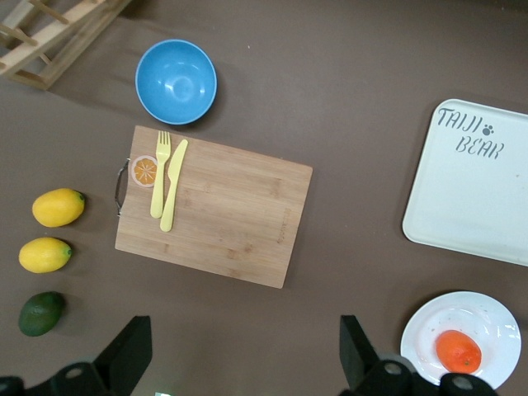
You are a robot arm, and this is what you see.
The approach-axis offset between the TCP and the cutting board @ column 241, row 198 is 43 centimetres.
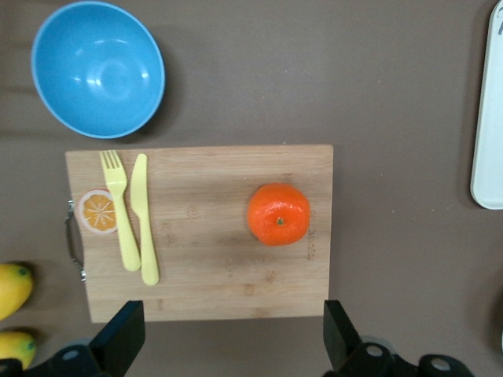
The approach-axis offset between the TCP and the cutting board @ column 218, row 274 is 24 centimetres.
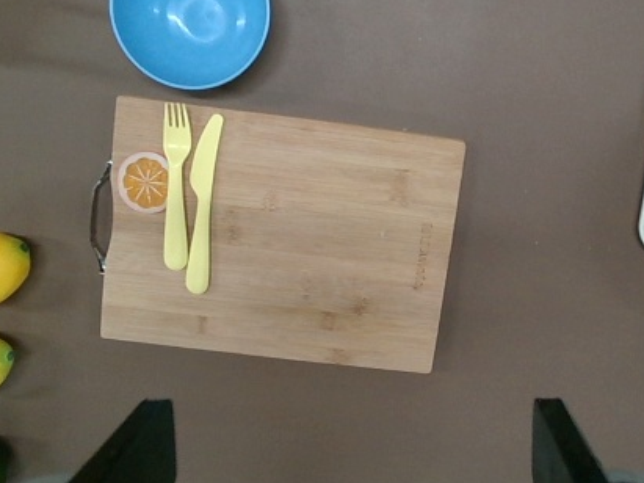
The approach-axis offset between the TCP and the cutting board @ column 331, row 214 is 43 centimetres.
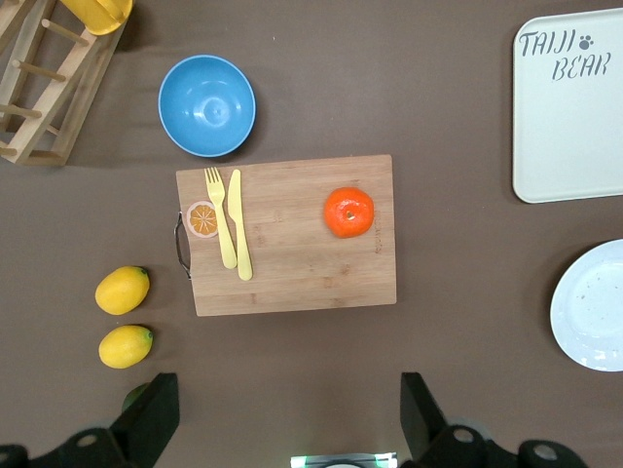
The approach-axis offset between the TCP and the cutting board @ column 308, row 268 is 44 centimetres.
